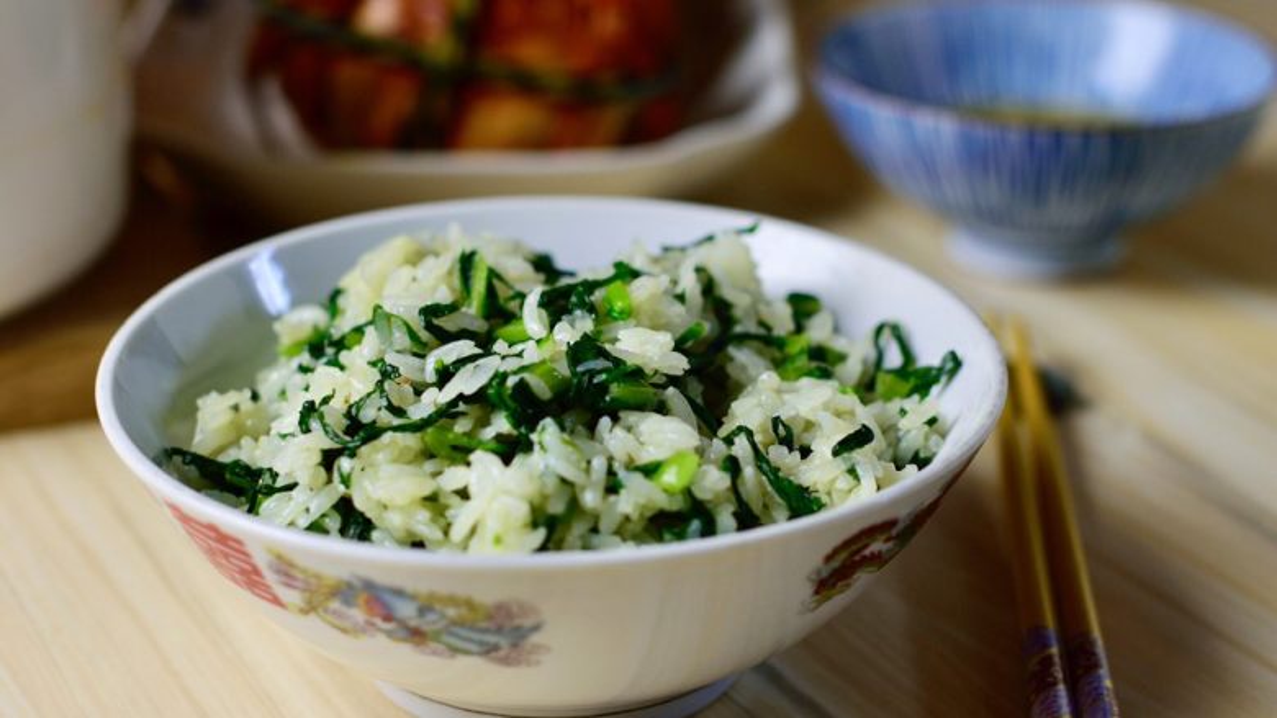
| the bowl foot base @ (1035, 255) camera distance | 48.9 cm. |
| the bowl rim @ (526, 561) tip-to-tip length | 12.3 cm. |
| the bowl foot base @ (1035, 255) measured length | 4.1 cm. |
